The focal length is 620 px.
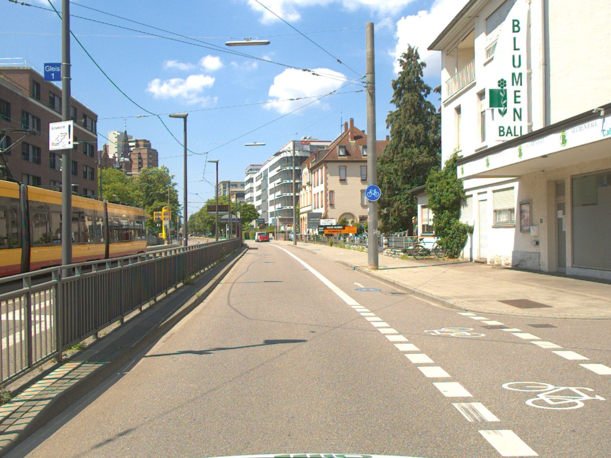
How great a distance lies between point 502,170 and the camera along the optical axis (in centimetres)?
1912

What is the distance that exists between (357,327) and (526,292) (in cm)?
614

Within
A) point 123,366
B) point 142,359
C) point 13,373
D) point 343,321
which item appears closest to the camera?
point 13,373

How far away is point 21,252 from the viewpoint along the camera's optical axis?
2070cm

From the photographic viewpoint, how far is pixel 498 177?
21294 millimetres

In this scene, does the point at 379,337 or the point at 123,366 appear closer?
the point at 123,366

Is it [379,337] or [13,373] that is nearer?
[13,373]

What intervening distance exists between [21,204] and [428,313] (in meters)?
15.5

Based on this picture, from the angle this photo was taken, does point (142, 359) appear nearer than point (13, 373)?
No

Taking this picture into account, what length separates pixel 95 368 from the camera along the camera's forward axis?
6234 millimetres

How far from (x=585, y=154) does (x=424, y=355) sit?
10.2 m

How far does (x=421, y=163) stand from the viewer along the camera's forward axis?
1945 inches

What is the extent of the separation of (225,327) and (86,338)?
2.92 m

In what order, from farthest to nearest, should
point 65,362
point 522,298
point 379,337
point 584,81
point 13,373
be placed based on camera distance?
point 584,81 > point 522,298 > point 379,337 > point 65,362 > point 13,373

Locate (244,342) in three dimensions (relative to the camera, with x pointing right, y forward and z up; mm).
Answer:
(-823, 8306, -1467)

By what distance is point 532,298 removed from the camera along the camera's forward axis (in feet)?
43.2

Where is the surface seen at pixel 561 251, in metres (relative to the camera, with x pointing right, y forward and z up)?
(7.91, 19.28, -0.66)

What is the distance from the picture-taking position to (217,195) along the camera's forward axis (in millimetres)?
29944

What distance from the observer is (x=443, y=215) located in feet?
95.0

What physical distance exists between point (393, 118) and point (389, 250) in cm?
1994

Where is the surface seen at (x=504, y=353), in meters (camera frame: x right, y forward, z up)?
(2.39, 7.48, -1.42)

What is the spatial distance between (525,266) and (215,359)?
1620 centimetres

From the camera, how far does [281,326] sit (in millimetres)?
9842
